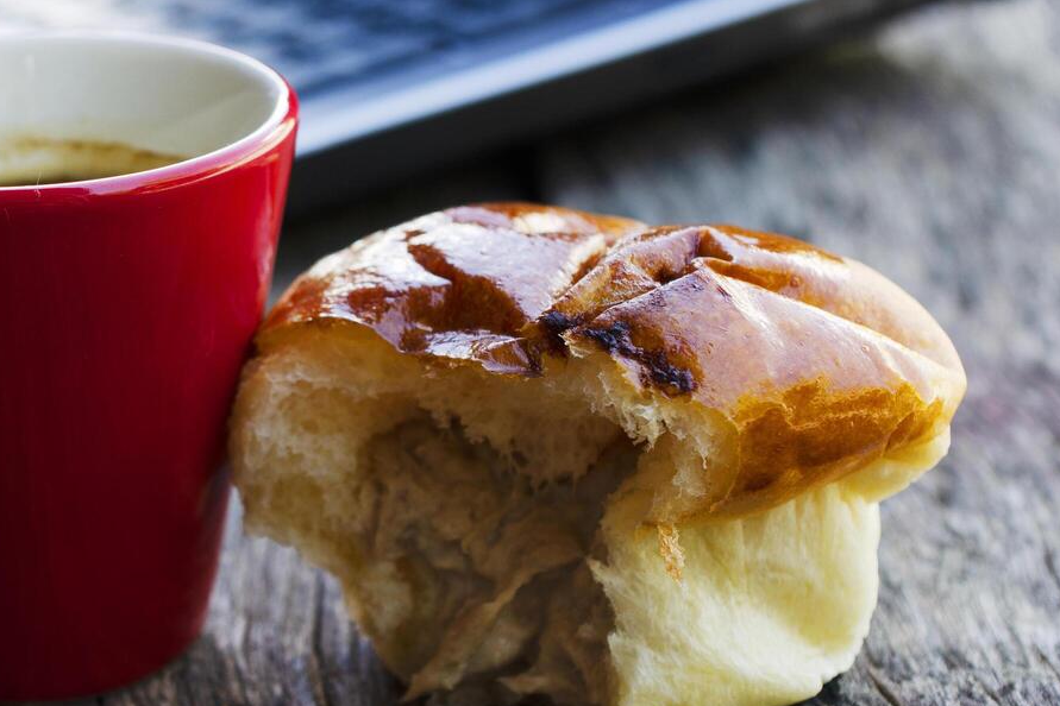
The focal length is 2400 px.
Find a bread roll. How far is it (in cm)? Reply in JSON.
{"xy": [595, 458], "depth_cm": 34.7}
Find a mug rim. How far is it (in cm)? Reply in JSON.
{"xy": [48, 193], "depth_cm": 32.2}
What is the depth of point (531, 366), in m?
0.331
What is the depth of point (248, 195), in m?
0.340
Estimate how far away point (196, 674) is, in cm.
37.4
